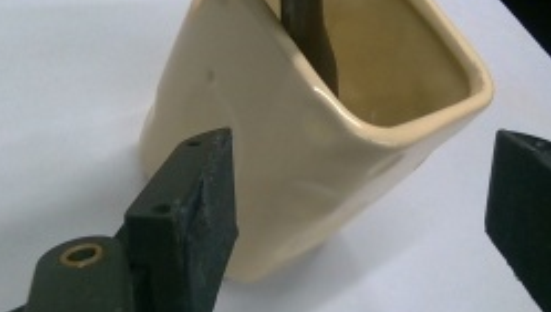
From where the camera stands, is the surface at x=34, y=71 or the cream ceramic holder at x=310, y=147 closer?
cream ceramic holder at x=310, y=147
Compare the depth of the surface at x=175, y=282 and the surface at x=333, y=273; which is closer to the camera?
surface at x=175, y=282
When you look at this picture and think about how far things are from the camera, which would you say is nearer, the surface at x=105, y=222 or the surface at x=538, y=18?
surface at x=105, y=222
Tell me the distance between the surface at x=175, y=282 and the cream ceramic holder at x=310, y=147. Measure in inches. Digits only.
2.4
what depth is the surface at x=211, y=1 at
Measure in inches. Digits only.
5.5
How far is the surface at x=211, y=1 located from the surface at x=264, y=74 (inches)? Digits only.
1.1
